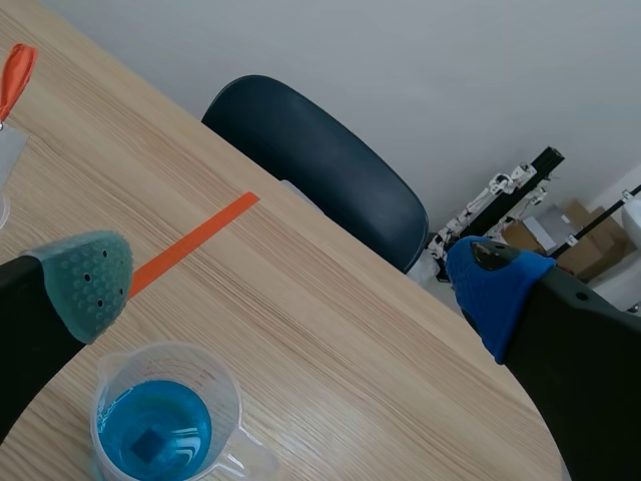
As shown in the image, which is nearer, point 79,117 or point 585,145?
point 79,117

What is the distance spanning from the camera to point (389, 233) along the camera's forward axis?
0.631 m

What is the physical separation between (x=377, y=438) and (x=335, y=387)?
6.6 cm

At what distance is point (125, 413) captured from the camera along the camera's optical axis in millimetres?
297

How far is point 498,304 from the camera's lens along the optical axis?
0.094m

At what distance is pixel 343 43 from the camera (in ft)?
3.821

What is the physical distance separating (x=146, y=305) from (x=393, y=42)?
1.123 m

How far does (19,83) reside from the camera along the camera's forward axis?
0.281m

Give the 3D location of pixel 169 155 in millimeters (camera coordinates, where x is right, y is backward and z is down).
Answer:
(-213, -528, -112)

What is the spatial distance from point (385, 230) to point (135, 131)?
0.392 metres

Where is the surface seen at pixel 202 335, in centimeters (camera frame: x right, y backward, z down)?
(-12.2, -38.6, 9.5)

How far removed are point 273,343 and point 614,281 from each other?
209.4cm

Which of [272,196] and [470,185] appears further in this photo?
[470,185]

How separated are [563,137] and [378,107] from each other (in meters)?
0.924

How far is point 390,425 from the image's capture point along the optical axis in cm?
42.0

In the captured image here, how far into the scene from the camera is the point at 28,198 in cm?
38.9

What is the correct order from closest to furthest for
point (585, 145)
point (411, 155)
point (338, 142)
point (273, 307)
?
point (273, 307), point (338, 142), point (411, 155), point (585, 145)

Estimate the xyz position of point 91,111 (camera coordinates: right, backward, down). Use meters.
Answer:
(-0.310, -0.511, -0.167)

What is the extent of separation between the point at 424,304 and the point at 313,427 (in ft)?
0.885

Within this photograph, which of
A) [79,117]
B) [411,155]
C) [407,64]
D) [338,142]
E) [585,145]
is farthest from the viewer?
[585,145]

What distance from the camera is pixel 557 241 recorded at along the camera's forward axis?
6.714 feet

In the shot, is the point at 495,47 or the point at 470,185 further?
the point at 470,185

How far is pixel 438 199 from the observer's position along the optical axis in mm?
1832
